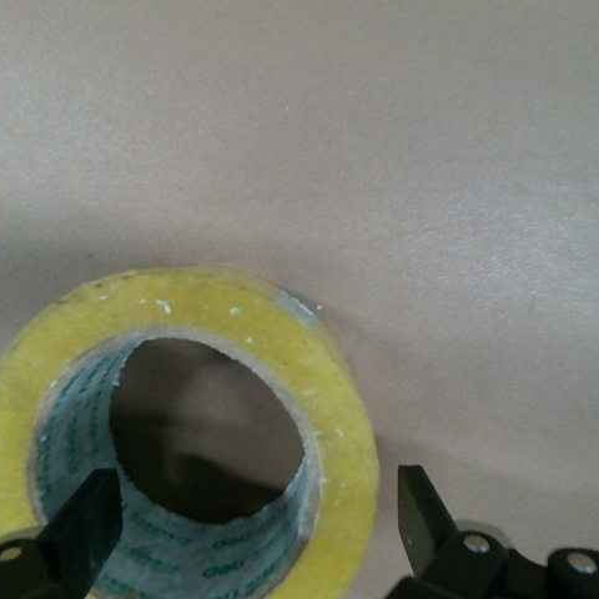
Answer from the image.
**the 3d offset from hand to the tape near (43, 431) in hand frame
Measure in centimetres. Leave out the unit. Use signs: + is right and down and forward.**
-5.8, -2.7, -2.8

